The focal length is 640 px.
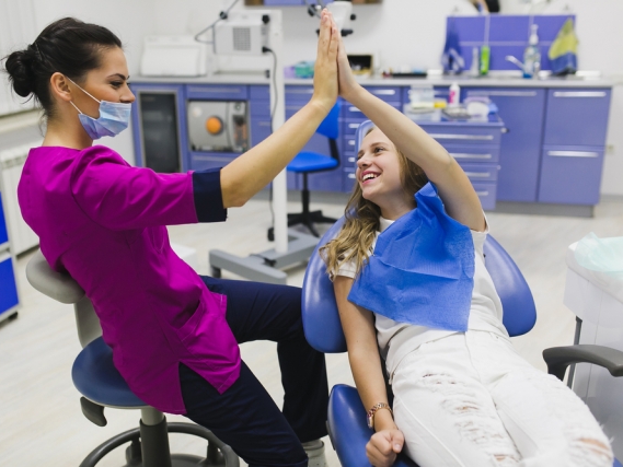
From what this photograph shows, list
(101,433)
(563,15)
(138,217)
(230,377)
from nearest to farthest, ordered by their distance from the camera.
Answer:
(138,217), (230,377), (101,433), (563,15)

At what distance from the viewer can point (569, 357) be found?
4.65 ft

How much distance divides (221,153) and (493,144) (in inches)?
88.8

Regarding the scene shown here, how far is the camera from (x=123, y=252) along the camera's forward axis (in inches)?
51.4

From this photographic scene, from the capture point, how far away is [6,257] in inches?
114

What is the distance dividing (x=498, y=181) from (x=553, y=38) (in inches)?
45.3

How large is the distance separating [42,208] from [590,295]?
1.27m

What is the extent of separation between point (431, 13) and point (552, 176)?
5.16 ft

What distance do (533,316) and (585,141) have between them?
317cm

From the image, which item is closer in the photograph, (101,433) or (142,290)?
(142,290)

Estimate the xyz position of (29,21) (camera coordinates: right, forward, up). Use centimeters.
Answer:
(-174, 390, 131)

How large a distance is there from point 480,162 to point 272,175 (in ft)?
9.16

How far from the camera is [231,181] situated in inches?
47.4

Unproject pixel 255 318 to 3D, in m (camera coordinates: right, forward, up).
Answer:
(-0.15, 1.69, -0.23)

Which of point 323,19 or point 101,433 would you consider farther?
point 101,433

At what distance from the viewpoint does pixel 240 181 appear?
47.5 inches

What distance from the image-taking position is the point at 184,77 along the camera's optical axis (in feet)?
16.7

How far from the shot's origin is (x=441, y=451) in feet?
4.04

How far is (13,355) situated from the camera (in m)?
2.71

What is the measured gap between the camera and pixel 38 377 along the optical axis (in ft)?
8.37

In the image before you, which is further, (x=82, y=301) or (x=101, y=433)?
(x=101, y=433)

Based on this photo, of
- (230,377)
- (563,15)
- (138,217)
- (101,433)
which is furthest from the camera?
(563,15)

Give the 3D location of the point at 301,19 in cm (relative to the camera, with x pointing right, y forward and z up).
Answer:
(-8, 520, 175)
